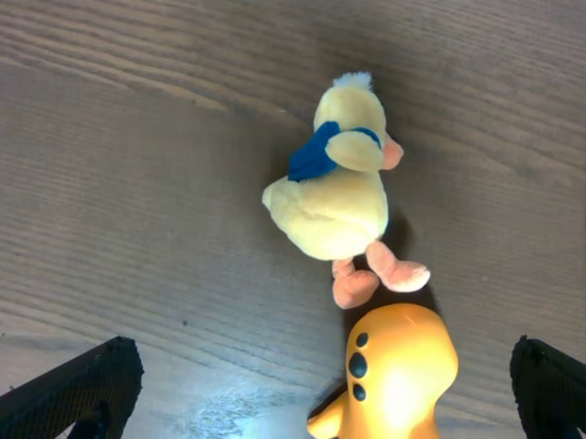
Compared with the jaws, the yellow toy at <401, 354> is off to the right.
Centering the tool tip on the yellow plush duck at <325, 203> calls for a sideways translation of 0.3 centimeters right.
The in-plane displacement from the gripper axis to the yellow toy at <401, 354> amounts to 4.4 centimeters right and 9.0 centimeters down.
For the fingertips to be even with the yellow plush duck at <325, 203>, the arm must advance 13.5 centimeters.
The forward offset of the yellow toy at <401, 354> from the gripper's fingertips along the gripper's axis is 9.3 centimeters.
